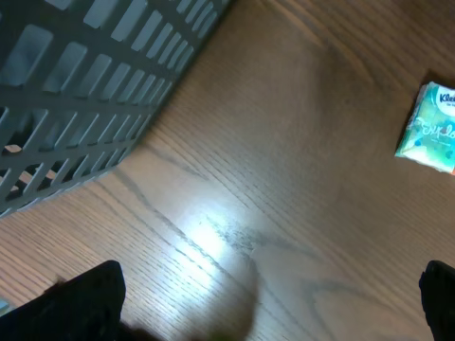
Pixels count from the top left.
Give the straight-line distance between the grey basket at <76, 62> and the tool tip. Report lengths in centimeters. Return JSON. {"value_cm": 14.2}
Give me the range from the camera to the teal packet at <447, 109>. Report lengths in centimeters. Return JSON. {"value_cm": 28.1}
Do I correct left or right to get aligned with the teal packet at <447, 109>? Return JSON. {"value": "right"}
